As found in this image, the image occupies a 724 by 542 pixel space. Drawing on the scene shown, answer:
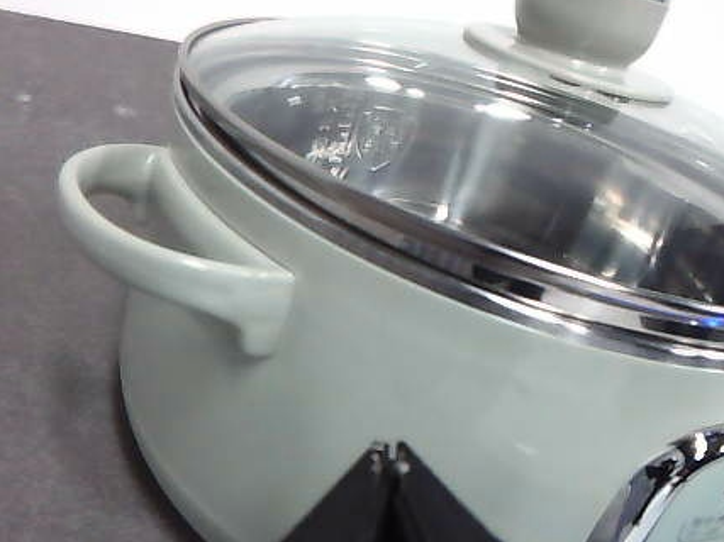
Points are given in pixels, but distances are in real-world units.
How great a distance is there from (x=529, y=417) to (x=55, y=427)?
0.188 meters

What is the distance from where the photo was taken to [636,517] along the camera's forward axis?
0.622ft

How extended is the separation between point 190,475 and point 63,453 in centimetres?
7.2

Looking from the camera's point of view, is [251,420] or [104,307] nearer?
[251,420]

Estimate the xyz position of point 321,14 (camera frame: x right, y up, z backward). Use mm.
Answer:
(-40, 252, -776)

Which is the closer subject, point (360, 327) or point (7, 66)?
point (360, 327)

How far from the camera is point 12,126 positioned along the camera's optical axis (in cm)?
49.2

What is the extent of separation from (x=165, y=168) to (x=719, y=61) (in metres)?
0.884

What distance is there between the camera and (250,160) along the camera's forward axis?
0.639 ft

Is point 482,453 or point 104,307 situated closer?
point 482,453

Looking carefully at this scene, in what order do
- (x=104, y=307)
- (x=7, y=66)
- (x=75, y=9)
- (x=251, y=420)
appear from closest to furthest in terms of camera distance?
(x=251, y=420)
(x=104, y=307)
(x=7, y=66)
(x=75, y=9)

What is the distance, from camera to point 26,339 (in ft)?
1.062

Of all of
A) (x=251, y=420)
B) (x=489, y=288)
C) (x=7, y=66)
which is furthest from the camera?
(x=7, y=66)

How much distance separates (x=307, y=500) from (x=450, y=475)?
0.041 metres

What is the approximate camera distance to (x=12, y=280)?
14.02 inches

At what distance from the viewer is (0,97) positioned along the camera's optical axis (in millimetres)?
523

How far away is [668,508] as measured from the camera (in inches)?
7.46

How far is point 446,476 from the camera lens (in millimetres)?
184

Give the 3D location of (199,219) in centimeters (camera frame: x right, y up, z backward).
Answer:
(-4.1, 1.3, -19.6)

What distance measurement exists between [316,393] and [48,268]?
228mm

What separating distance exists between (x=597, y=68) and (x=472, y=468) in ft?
0.432

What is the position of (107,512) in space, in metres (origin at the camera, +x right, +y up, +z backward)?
(-0.085, -0.081, -0.259)

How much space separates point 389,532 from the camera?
110 mm
